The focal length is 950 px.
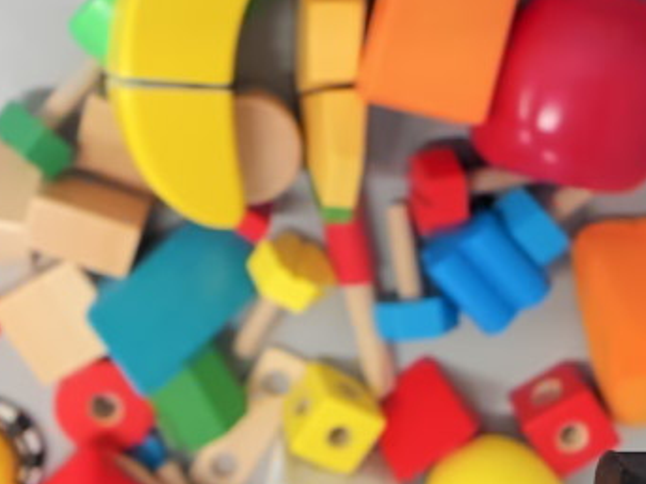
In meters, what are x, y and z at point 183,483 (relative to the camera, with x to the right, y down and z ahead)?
(-0.065, 0.110, 0.444)

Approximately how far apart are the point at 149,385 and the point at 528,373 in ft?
0.571

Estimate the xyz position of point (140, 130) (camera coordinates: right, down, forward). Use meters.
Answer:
(-0.062, -0.038, 0.324)

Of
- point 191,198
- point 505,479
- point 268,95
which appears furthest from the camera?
point 505,479

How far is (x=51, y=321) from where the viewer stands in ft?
1.342

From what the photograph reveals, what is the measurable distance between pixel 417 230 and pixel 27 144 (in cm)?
16.6

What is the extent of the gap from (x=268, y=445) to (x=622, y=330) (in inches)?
6.56

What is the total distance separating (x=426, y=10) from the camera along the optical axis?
1.102 ft

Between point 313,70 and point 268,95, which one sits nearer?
point 313,70

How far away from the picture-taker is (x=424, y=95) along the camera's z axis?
1.113 ft

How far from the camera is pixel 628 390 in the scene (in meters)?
0.406

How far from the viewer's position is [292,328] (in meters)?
0.438

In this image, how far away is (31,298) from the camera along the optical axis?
1.329 feet

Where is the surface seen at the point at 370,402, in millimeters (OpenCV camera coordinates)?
(19, 70, 428)

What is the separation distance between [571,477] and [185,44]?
27.9 cm

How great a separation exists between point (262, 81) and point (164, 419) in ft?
0.492

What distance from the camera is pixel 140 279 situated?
1.262 feet

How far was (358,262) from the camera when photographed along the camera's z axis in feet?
1.343

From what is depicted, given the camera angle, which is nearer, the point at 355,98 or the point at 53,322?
the point at 355,98

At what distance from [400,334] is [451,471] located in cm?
6.2

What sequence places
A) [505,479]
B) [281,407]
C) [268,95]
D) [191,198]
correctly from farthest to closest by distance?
[281,407] > [505,479] > [268,95] > [191,198]

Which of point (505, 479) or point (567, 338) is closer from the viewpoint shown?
point (505, 479)

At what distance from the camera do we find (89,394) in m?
0.429
